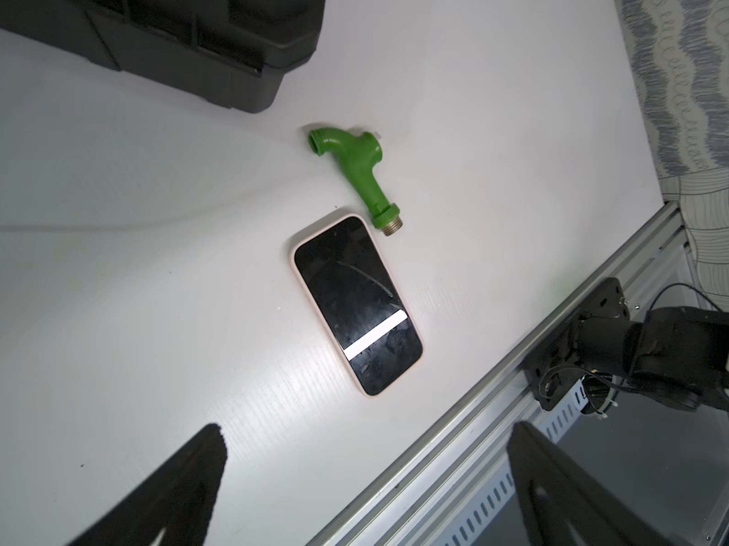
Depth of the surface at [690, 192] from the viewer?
0.473 m
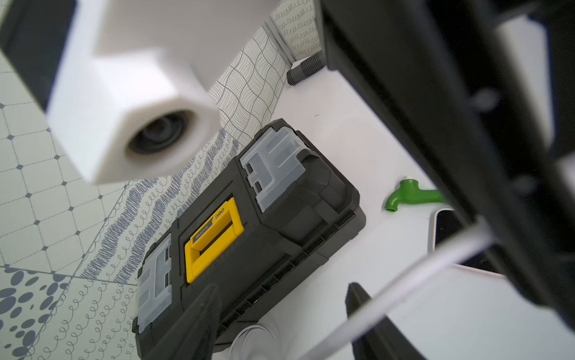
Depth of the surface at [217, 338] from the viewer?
0.335 m
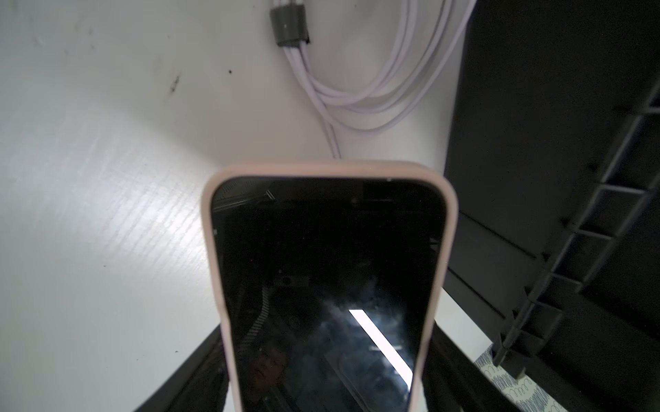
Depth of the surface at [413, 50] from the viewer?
0.148 m
